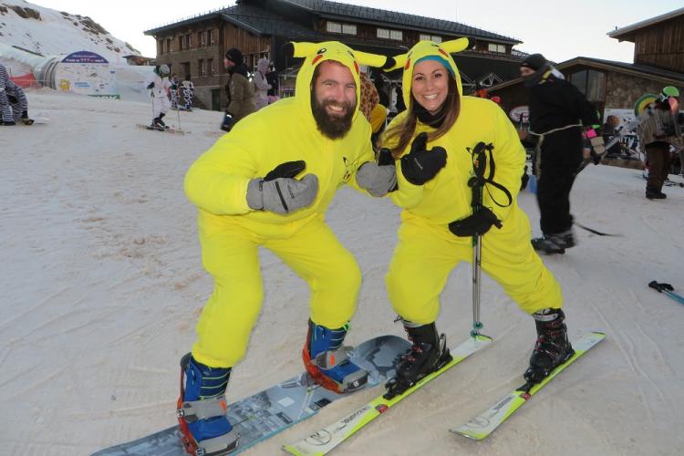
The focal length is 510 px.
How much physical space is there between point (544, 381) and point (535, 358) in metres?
0.15

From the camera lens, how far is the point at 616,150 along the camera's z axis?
15.2 m

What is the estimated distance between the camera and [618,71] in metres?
16.8

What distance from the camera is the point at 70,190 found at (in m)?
7.30

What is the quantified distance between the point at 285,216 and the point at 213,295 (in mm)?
521

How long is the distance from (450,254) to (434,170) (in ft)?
2.31

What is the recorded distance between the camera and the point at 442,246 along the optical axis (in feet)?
9.75

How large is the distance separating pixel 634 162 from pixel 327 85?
14.9 m

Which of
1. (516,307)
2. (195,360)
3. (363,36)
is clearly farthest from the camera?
(363,36)

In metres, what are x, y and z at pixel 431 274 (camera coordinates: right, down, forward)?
(0.52, 0.27, 2.94)

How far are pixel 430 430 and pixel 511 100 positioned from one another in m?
20.7

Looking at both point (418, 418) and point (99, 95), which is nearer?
point (418, 418)

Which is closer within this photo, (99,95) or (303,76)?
(303,76)

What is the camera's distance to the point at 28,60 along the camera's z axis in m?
26.6

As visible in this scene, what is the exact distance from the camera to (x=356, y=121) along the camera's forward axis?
2.83m

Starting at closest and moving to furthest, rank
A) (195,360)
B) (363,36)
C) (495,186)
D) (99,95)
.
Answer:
(195,360) < (495,186) < (99,95) < (363,36)

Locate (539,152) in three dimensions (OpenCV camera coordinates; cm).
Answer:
(221, -84, 570)

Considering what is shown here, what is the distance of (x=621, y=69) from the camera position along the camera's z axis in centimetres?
1662

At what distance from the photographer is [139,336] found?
3588mm

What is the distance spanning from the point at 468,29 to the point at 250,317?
4294 cm

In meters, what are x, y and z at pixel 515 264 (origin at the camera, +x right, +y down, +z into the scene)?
(1.00, 0.21, 2.93)

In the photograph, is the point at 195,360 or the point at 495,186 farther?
the point at 495,186

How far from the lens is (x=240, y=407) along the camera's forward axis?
2783mm
